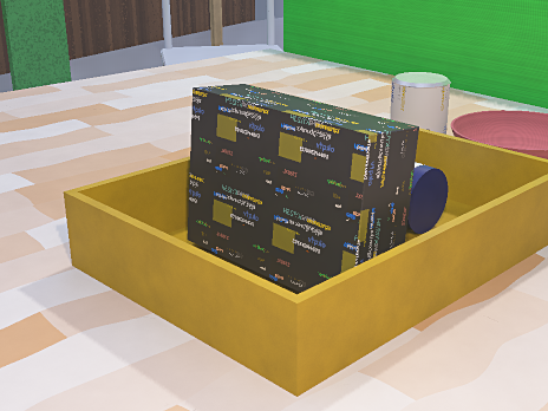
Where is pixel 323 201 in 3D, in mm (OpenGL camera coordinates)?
(40, 3, -650)

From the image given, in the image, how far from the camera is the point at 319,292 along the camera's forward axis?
549 mm

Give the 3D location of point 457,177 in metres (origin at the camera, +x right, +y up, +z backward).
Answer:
(0.207, 0.031, -0.890)

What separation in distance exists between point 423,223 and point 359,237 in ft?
0.66

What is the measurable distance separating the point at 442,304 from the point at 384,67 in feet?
3.27

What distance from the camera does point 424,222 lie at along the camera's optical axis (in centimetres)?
81.2

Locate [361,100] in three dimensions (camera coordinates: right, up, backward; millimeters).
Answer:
(148, 176, -1339)

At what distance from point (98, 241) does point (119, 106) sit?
2.081 feet

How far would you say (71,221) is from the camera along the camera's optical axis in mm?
740

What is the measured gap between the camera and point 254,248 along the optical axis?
0.72m

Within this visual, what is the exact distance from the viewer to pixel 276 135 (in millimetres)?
676

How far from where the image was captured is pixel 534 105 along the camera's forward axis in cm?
136.0

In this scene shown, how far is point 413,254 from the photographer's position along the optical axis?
621 mm

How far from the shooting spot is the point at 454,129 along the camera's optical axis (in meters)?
1.00

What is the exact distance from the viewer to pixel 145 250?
65.9cm

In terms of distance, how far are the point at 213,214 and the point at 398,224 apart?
18.7 cm
